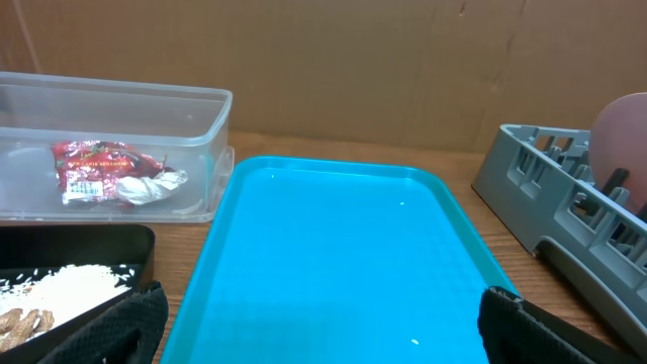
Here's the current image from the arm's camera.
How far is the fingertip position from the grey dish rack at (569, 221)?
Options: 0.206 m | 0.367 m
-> 0.367 m
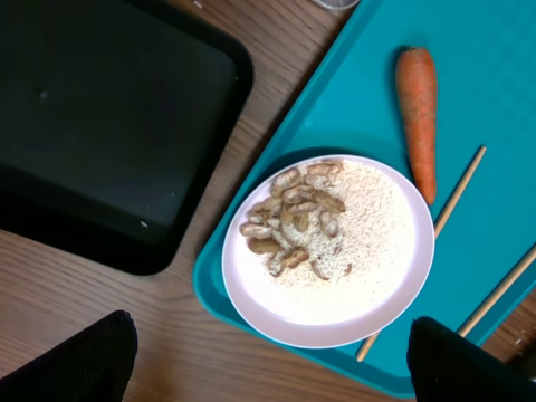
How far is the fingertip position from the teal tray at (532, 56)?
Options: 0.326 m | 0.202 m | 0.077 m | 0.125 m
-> 0.326 m
